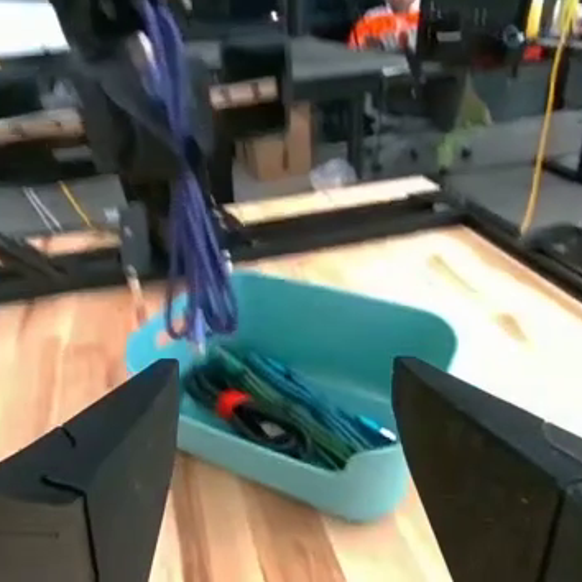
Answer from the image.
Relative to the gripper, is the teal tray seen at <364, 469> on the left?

No.

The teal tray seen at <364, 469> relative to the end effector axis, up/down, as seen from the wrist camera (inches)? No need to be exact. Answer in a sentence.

Move 5 inches down.

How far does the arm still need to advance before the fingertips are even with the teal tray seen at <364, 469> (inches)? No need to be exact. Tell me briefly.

Approx. 5 inches.

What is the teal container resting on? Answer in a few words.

A wooden tabletop

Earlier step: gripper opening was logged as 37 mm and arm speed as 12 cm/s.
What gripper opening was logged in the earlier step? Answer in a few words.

37 mm

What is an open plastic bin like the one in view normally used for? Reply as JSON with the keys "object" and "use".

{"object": "open plastic bin", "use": "holding and storing small items"}

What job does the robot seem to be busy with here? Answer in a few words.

Sorting cables into a bin

